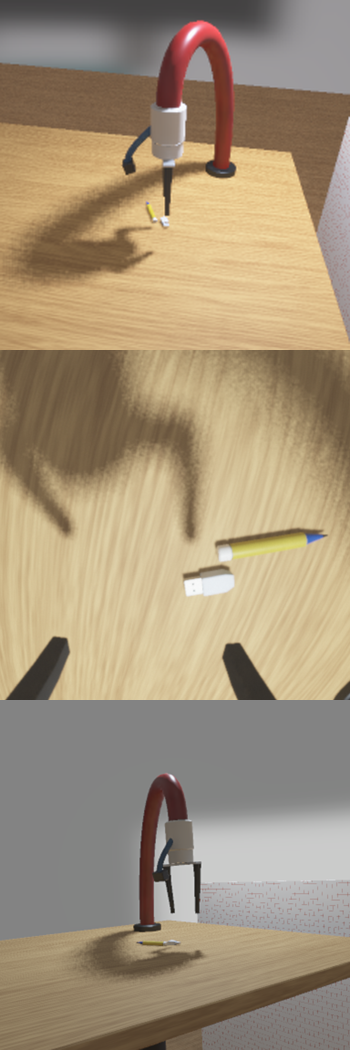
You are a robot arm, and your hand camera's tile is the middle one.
the point at x=34, y=517 camera distance (centimetres) = 15.6
range the point at x=320, y=354 to the plug at x=209, y=582 (centimetres) = 19.9
depth separation the point at x=302, y=538 to the point at x=133, y=658 (centimetres) = 2.7
the pen at x=265, y=546 z distance from camera (centimetres) = 16.1
